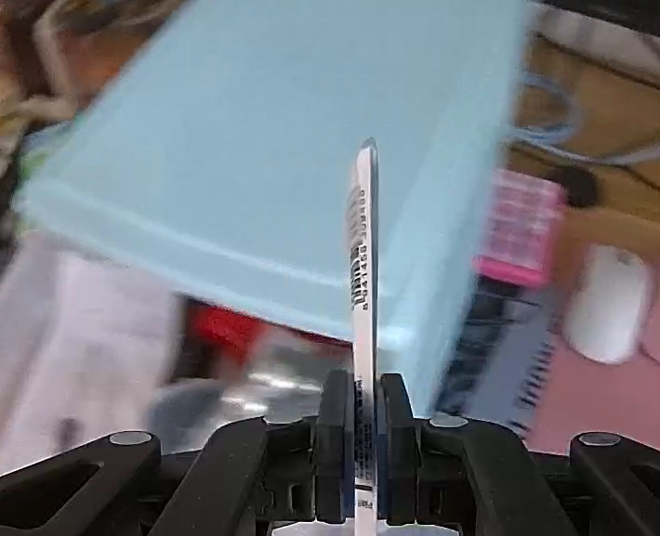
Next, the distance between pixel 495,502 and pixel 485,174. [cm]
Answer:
24.6 centimeters.
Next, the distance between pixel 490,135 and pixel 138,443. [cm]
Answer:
24.2 centimeters.
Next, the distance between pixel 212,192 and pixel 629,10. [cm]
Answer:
30.0 centimeters.
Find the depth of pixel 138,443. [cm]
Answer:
8.8 centimeters.
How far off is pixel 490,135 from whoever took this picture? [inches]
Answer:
11.6 inches.
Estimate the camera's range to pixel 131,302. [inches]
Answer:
11.4 inches.
